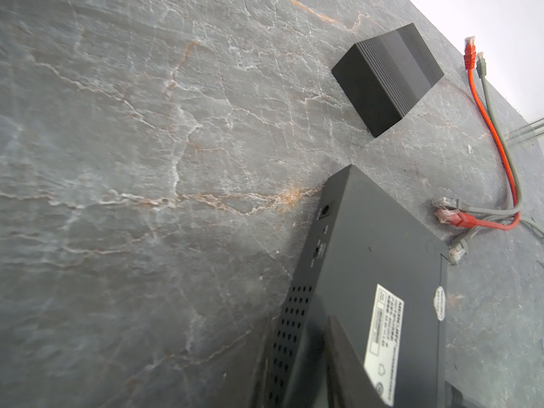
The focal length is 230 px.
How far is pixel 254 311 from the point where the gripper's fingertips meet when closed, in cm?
2.5

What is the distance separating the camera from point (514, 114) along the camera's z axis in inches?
17.90

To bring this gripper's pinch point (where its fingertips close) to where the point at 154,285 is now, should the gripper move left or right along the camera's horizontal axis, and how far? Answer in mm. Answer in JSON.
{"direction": "left", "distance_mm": 56}

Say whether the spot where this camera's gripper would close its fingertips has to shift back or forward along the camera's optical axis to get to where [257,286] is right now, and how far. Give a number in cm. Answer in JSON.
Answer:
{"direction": "forward", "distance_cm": 2.2}

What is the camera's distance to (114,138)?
10.8 centimetres

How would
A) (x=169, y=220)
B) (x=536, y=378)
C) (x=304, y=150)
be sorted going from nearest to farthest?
(x=169, y=220)
(x=304, y=150)
(x=536, y=378)

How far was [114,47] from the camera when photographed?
0.119 metres

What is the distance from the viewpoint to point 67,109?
4.08 inches

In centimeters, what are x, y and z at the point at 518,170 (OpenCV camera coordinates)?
(43.3, -5.5, 36.1)

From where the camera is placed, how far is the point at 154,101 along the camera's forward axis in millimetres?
120

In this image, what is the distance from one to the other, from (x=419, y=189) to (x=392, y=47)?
12.4cm

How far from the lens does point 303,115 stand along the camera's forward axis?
162mm

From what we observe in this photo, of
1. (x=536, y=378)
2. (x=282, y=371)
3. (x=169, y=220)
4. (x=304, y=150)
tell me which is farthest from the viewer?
(x=536, y=378)

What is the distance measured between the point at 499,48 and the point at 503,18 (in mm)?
58

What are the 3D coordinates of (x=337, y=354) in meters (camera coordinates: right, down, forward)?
(0.021, 0.044, 0.071)

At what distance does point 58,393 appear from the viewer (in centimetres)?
8.2

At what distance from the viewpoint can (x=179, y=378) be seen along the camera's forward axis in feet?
0.310

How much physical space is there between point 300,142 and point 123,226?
108 millimetres

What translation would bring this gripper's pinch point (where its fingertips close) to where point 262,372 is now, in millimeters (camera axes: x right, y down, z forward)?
(-11, -3, -25)

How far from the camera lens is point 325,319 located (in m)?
0.091

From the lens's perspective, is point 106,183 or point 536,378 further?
point 536,378

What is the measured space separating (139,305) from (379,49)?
0.232m

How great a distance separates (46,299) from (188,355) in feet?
0.169

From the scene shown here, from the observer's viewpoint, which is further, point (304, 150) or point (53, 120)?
point (304, 150)

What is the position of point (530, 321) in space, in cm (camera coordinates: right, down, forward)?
(29.4, 12.5, 23.4)

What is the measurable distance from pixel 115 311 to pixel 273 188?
0.086 m
